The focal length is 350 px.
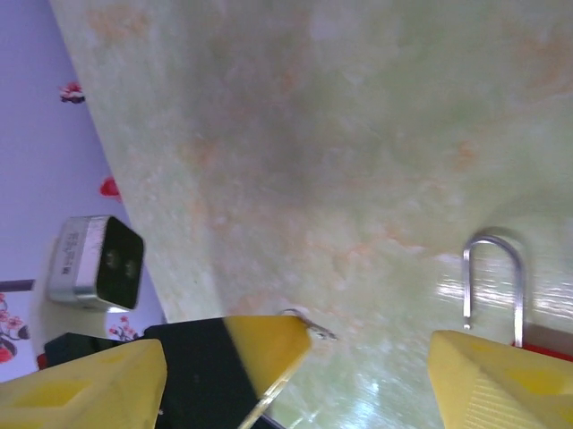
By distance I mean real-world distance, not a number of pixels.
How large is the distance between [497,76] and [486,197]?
0.054 m

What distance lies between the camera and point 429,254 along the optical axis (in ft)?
0.650

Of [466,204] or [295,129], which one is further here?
[295,129]

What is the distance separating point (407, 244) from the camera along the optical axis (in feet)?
0.676

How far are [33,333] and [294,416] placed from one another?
326 millimetres

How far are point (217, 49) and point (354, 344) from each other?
0.836 feet

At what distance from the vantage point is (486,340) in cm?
8.2

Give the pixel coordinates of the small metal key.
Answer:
(315,330)

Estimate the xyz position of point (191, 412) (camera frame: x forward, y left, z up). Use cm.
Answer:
(12.7, 3.6, -7.2)

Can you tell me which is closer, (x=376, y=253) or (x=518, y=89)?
(x=518, y=89)

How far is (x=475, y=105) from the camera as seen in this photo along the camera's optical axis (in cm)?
15.5

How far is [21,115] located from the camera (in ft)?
1.853

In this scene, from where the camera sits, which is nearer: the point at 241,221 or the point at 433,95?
the point at 433,95

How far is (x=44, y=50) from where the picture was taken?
1.905 ft

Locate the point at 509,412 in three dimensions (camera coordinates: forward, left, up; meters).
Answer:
(0.060, -0.038, -0.034)

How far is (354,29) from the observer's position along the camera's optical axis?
0.184 meters

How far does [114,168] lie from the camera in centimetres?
55.0

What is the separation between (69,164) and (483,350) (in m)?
0.698
